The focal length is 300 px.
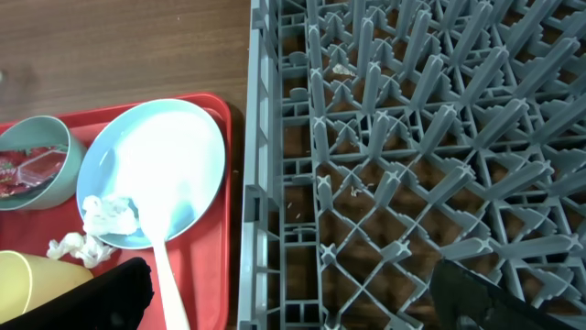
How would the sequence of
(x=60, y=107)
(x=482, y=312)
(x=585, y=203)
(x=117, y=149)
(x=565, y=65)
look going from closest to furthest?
(x=482, y=312)
(x=585, y=203)
(x=565, y=65)
(x=117, y=149)
(x=60, y=107)

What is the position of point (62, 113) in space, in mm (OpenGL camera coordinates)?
(-332, 74, -429)

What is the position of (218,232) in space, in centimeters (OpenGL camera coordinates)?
(-7.7, -7.3, -31.9)

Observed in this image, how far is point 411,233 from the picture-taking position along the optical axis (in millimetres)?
285

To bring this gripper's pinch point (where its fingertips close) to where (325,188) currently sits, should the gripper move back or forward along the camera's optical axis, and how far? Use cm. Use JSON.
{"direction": "forward", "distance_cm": 14.0}

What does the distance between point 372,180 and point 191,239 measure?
20.3 cm

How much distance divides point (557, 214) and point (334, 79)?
254mm

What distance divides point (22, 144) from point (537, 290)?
585 mm

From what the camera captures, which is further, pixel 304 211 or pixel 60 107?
pixel 60 107

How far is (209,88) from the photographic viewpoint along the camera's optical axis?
0.397 m

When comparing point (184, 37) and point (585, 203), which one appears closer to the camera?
point (585, 203)

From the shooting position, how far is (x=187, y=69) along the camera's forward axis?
1.367ft

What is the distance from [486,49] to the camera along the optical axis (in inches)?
12.84

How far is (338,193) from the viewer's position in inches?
11.76

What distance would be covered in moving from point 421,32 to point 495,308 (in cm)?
27.9

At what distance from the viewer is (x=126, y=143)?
38.2cm

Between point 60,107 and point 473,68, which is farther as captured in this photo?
point 60,107

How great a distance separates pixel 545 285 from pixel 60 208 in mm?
512

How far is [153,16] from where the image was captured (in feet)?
1.544

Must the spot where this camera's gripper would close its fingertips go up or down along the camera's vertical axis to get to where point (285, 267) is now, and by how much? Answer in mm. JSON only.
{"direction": "down", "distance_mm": 64}

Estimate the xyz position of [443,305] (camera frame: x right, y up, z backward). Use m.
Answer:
(0.046, -0.042, -0.088)

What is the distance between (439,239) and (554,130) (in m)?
0.138

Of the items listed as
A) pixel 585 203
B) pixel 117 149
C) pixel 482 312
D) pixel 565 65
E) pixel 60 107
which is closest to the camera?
pixel 482 312

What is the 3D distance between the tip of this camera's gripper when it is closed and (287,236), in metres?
0.203

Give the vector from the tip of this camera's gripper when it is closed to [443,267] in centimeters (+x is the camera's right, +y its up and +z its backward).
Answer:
(4.6, 0.4, 0.6)

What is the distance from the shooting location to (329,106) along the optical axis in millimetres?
336

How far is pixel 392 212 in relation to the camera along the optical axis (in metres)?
0.286
